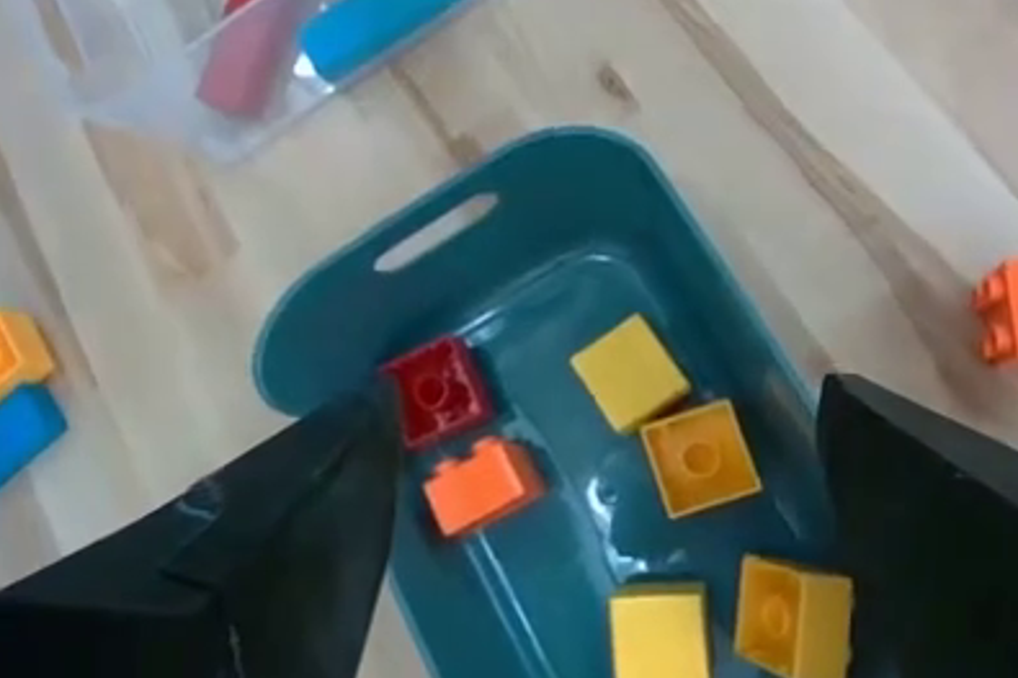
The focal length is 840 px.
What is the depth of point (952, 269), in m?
0.301
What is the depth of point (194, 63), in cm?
30.2
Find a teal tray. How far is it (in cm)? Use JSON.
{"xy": [336, 344], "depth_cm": 29.2}
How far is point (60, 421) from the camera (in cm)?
36.6
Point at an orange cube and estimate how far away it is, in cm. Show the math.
Pixel: (483, 491)
Edges: (431, 508), (533, 457)
Size in pixels = sqrt((533 - 431)^2 + (508 - 457)^2) = 114 px
True size ≈ 4.0 cm
Distance = focal length * true size / size in pixels = 840 * 4.0 / 114 = 29.5 cm
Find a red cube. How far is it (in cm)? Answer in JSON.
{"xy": [431, 390], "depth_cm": 31.2}
